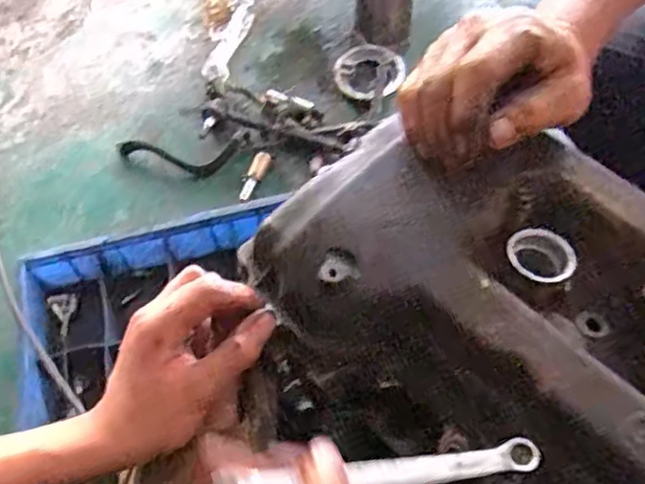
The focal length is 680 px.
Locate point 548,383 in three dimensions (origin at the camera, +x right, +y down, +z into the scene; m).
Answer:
(0.111, 0.070, 0.337)

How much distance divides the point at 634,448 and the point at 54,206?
1.045 m

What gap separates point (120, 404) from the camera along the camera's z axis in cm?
37.1

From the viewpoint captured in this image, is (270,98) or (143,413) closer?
(143,413)

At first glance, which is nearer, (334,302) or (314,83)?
(334,302)

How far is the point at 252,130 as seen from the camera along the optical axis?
1176 mm

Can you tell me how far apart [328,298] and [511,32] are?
16.9 centimetres

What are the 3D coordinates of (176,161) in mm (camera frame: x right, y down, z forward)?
(-256, -141, 1179)

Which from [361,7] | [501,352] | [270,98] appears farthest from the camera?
[361,7]

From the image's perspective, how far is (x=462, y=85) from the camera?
0.357 meters

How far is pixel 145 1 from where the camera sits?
139.4 centimetres

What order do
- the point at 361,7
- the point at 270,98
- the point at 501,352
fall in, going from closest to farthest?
1. the point at 501,352
2. the point at 270,98
3. the point at 361,7

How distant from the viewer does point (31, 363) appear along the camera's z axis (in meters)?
0.914

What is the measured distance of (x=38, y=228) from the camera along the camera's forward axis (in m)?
1.121

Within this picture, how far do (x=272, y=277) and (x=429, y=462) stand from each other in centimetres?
14.2

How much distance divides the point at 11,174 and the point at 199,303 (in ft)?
3.111

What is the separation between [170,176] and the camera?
1.168m

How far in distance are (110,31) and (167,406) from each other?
44.89 inches

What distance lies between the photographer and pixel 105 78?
1.284 metres

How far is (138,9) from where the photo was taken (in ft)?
4.542

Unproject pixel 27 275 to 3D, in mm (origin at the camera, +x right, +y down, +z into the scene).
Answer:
(-429, 48, 961)

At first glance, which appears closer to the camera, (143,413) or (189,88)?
(143,413)

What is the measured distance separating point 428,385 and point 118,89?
1062mm
